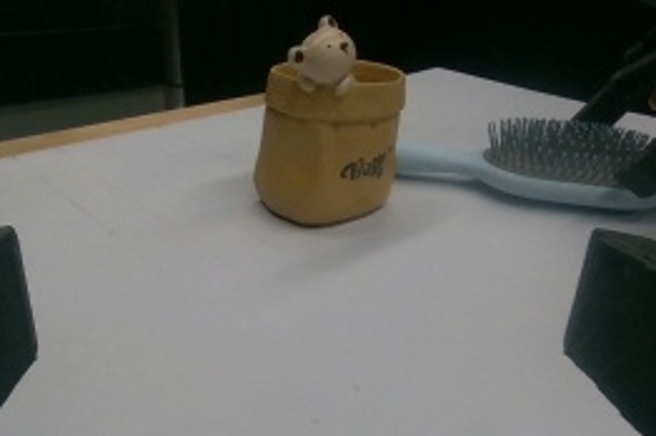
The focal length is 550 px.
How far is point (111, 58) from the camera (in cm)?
169.9
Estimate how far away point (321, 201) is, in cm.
29.6
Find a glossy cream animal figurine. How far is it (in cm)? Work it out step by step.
Pixel: (321, 58)
Endpoints: (302, 87), (350, 39)
Apparent span = sqrt((350 - 302)^2 + (87 - 39)^2) = 68 px
True span: about 3.1 cm
Depth = focal length * true span / apparent span = 550 * 3.1 / 68 = 25.1 cm
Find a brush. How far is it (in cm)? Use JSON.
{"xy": [552, 161], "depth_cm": 34.1}
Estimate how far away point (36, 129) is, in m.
1.65
